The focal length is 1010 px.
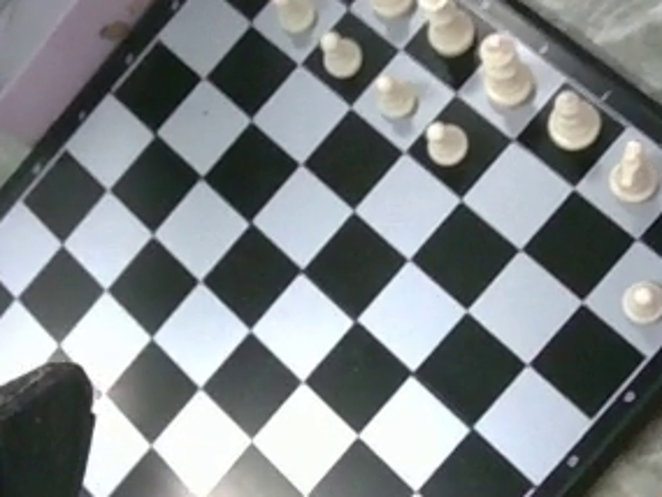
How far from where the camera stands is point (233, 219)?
43.1 centimetres

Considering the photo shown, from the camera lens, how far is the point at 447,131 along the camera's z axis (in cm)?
39.3

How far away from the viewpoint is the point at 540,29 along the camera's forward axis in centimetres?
40.4

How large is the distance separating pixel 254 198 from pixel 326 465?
0.378 feet

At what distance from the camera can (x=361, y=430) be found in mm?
395

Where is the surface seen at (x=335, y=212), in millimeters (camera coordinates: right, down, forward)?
(3, -15, 416)

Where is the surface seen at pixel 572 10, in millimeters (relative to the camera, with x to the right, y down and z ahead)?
(102, -100, 418)

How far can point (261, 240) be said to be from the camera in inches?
16.72

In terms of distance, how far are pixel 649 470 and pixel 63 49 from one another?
302mm

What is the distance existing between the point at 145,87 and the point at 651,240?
23.1cm

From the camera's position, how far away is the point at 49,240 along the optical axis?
18.06 inches

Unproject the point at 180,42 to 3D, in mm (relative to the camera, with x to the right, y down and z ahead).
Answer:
(-66, -91, 458)

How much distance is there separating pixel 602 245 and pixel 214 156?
6.67 inches

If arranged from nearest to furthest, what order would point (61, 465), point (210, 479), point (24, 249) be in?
point (61, 465)
point (210, 479)
point (24, 249)

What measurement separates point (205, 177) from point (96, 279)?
65 mm

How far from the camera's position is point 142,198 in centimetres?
44.8

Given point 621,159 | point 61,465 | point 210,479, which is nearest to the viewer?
point 61,465

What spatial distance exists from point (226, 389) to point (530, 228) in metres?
0.139

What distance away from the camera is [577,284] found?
379 millimetres

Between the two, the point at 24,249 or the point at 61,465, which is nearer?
the point at 61,465

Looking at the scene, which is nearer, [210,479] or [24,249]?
[210,479]

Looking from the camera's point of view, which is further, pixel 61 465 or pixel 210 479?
pixel 210 479

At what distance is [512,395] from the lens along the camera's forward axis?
378mm
